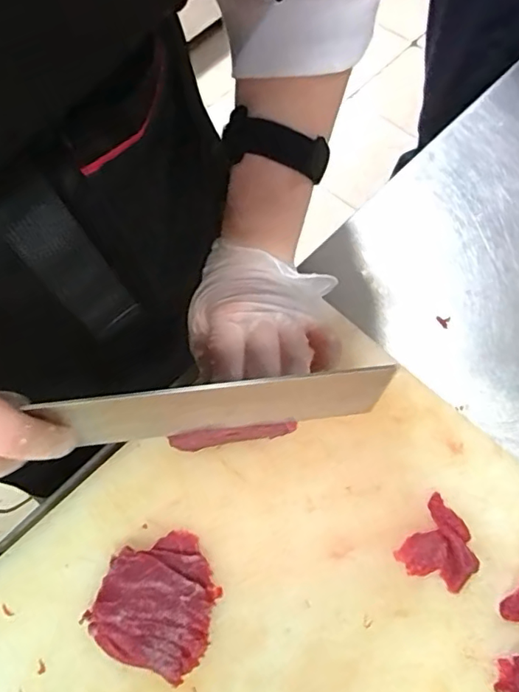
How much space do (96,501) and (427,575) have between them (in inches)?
7.96

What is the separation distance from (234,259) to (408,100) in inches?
53.64

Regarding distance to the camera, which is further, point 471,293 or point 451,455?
point 471,293

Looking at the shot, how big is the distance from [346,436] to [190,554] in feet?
0.39

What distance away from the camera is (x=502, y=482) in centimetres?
31.6

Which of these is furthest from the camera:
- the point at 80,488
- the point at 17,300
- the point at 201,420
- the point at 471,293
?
the point at 471,293

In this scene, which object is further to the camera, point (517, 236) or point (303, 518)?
point (517, 236)

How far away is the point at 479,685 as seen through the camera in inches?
10.76

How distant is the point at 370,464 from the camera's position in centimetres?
32.6

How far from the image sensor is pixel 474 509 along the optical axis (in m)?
0.31

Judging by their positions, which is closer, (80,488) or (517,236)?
(80,488)

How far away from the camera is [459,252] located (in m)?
0.43

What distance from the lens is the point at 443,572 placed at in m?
0.29

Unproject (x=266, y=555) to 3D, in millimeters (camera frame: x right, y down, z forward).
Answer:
(4, 125, 311)

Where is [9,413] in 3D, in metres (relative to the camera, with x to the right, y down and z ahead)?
(-0.102, 0.028, 0.213)

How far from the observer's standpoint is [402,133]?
1.46 meters

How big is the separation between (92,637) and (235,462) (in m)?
0.13

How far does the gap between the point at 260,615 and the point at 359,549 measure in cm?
6.8

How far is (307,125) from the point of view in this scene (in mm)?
322

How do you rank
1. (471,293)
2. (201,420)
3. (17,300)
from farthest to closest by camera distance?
(471,293)
(201,420)
(17,300)

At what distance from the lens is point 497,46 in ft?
1.80

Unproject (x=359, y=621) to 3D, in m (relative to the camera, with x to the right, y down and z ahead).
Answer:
(0.056, 0.153, 0.291)

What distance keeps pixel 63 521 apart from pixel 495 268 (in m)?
0.36
